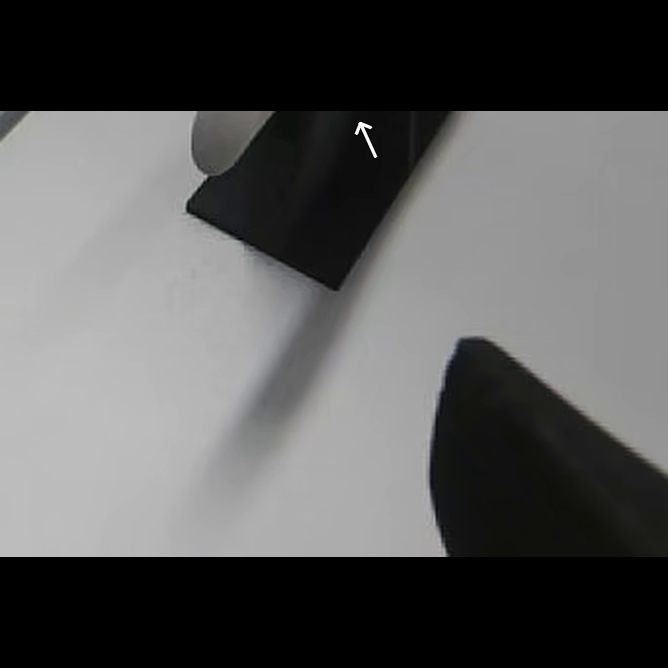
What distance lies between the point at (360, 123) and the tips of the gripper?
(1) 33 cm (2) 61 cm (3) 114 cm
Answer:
(1)
